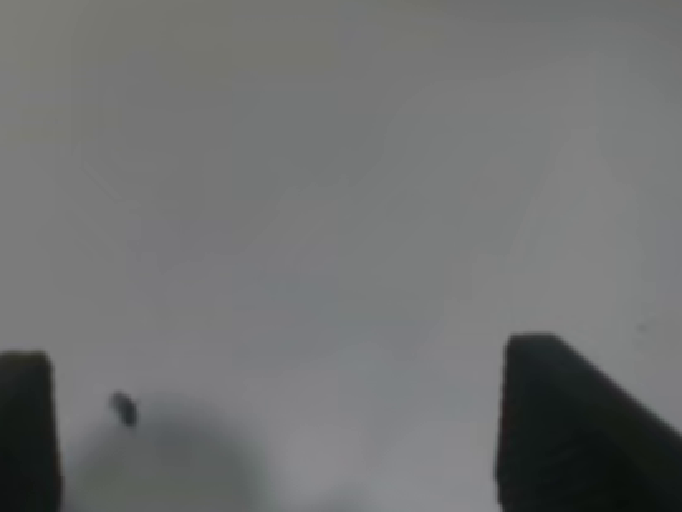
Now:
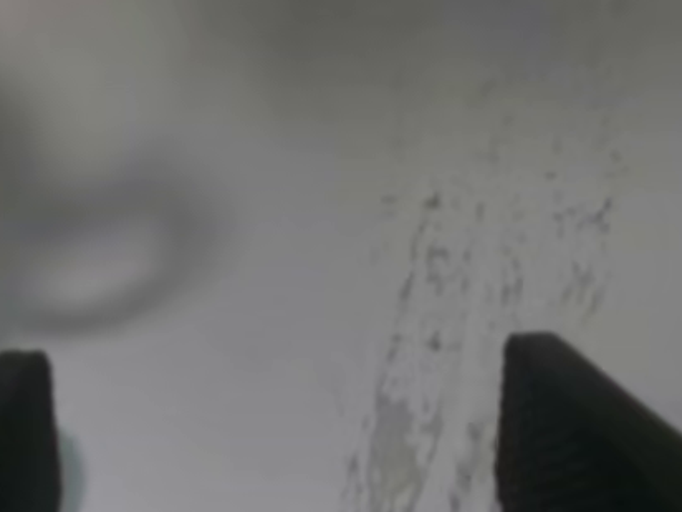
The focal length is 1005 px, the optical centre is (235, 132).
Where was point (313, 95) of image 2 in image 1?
[452, 465]
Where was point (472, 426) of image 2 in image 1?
out of view
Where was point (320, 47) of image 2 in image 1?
[457, 432]
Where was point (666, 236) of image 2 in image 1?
out of view
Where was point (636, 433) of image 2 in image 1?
on the gripper
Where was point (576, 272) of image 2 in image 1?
out of view
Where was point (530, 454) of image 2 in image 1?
on the gripper
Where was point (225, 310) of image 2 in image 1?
out of view
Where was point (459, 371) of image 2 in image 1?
out of view
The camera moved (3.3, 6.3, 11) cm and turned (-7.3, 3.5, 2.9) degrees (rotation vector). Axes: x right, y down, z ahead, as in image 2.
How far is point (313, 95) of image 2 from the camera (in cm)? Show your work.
Match in image 1: (452, 465)
Lens distortion: small
Without the rotation = (452, 465) rotated by (7.3, -3.5, -2.9) degrees = (395, 316)
Disparity in y = 316 − 95 = 221 px
Pixels from centre = 316 − 132 = 184 px
Depth = (focal length × move down − pixels from centre × move ahead) ÷ disparity = (1005 × 6.3 − 184 × 11) ÷ 221 = (6331.5 − 2024) ÷ 221 = 4307.5 ÷ 221 = 19.5 cm
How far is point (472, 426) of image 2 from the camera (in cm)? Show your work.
Match in image 1: out of view, so can't triangulate
Depth by eye ≈ 20.8 cm
